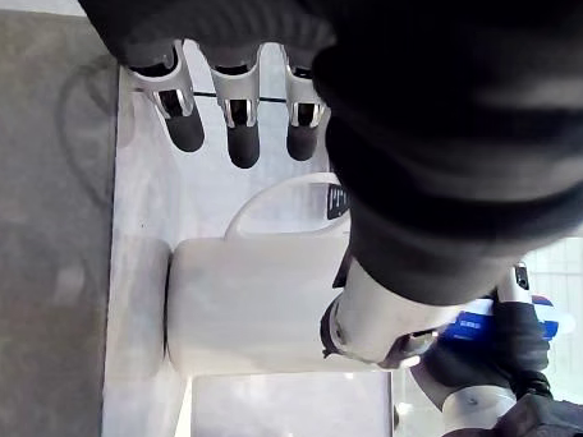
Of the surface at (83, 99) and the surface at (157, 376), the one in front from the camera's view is the surface at (83, 99).
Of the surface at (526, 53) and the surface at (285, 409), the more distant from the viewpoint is the surface at (285, 409).
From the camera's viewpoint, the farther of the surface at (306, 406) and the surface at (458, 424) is the surface at (306, 406).
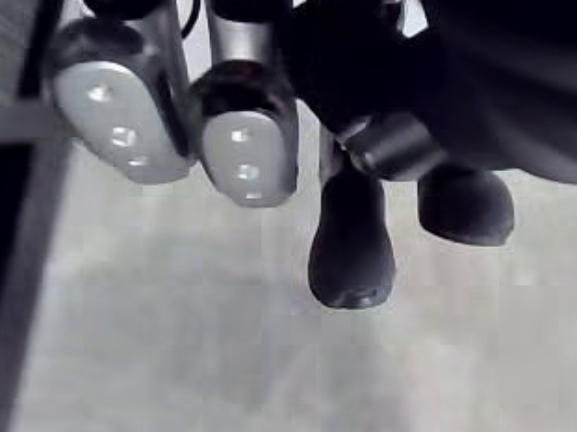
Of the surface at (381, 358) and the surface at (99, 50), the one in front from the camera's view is the surface at (99, 50).
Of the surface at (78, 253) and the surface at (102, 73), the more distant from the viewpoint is the surface at (78, 253).
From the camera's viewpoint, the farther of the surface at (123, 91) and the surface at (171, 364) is the surface at (171, 364).
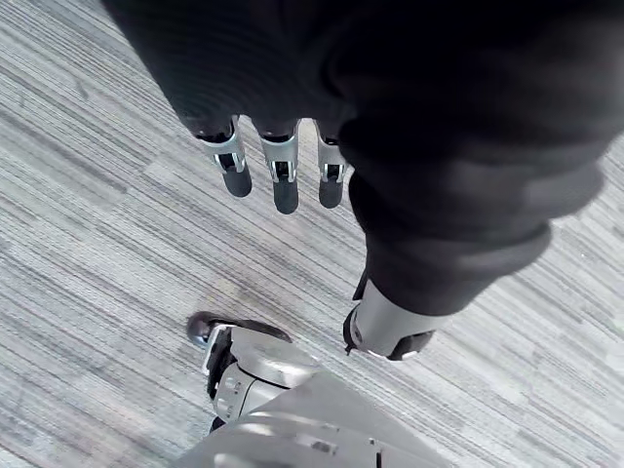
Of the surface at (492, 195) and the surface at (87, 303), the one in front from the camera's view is the surface at (492, 195).
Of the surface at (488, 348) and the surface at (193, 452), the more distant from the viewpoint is the surface at (488, 348).
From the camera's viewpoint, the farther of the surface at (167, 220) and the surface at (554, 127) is the surface at (167, 220).
